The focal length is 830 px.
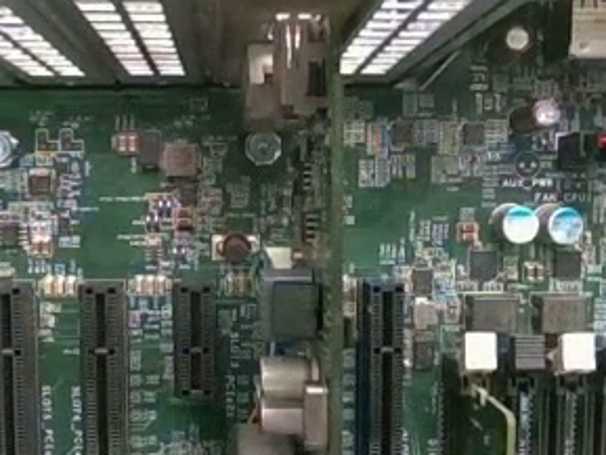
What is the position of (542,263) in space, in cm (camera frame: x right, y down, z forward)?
(5.3, 0.8, 19.0)

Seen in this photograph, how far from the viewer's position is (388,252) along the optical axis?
187mm

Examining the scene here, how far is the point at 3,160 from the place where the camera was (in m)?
0.178

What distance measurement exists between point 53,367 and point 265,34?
0.094 m

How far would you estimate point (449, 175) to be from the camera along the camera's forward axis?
18.8 centimetres

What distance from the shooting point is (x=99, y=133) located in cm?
18.1

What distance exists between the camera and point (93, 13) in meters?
0.113

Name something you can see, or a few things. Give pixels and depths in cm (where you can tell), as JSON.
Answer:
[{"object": "green board", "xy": [87, 196], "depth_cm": 18.1}, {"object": "gpu", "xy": [286, 382]}]

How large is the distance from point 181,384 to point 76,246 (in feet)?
0.127

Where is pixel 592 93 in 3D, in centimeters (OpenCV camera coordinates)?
(6.3, -2.9, 19.0)

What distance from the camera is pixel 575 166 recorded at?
19.0 centimetres

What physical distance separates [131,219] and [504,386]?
90mm

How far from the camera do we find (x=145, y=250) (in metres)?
0.183

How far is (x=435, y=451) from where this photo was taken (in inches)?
7.49

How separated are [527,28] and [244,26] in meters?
0.079
